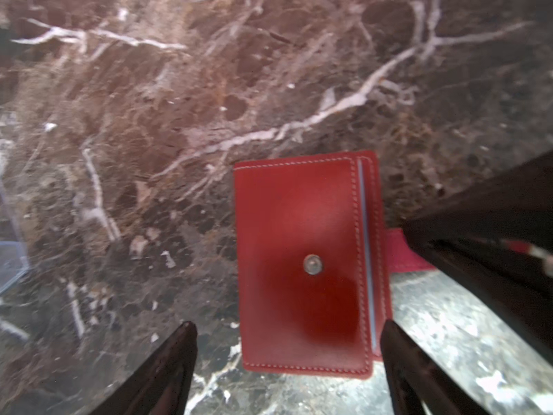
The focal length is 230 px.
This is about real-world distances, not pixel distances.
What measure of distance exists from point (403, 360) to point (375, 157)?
8.5cm

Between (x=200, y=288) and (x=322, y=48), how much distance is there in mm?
159

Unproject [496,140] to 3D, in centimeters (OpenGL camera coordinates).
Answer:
(11.2, 3.2, -11.2)

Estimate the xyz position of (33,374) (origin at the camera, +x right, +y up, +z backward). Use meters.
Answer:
(-0.189, -0.121, -0.193)

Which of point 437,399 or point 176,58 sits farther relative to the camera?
point 176,58

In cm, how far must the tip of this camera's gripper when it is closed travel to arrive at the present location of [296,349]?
3.0

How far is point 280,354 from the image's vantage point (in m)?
0.122

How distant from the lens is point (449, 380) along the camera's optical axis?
0.063m

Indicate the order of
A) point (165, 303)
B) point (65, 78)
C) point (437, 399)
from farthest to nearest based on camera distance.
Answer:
point (65, 78)
point (165, 303)
point (437, 399)

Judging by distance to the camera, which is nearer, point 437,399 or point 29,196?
point 437,399

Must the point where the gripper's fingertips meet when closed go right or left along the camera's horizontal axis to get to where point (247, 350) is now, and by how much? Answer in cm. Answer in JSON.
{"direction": "left", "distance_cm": 2.0}

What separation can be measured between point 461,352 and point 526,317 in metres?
0.055

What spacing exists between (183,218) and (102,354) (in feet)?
0.368

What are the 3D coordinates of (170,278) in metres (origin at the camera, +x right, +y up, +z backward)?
(-0.071, -0.045, -0.161)

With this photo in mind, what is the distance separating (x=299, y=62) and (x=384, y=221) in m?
0.102

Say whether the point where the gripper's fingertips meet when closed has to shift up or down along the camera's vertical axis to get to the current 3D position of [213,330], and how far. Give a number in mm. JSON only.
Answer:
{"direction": "down", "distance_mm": 25}

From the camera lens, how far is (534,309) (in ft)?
0.245

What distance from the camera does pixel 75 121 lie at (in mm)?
186

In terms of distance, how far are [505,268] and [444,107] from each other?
7.9 centimetres

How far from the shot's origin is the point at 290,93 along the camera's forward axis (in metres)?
0.141

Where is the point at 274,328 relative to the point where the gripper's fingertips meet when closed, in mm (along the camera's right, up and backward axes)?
(-6, -11, -26)

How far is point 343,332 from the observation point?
0.113 m

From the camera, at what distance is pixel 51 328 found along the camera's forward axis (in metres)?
0.188

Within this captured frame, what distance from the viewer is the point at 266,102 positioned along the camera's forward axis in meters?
0.145

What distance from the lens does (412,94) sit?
0.123m

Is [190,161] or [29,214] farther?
[29,214]

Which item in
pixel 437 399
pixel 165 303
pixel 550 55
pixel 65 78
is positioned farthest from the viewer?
pixel 65 78
